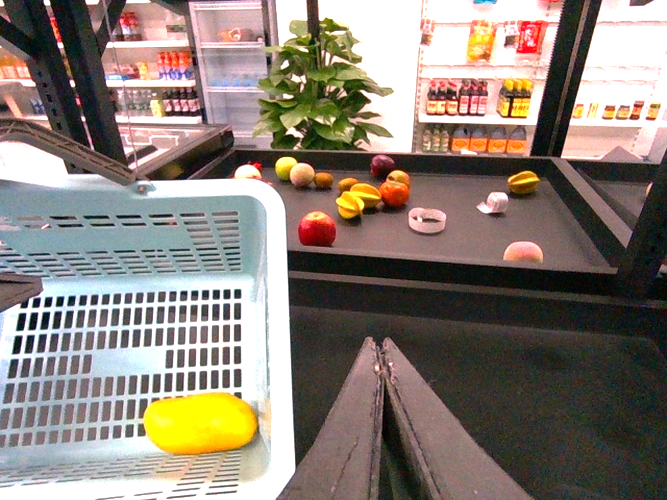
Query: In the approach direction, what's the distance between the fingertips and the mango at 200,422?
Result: Looks like 0.215 m.
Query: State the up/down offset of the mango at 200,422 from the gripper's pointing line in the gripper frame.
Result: Target offset 0.306 m down.
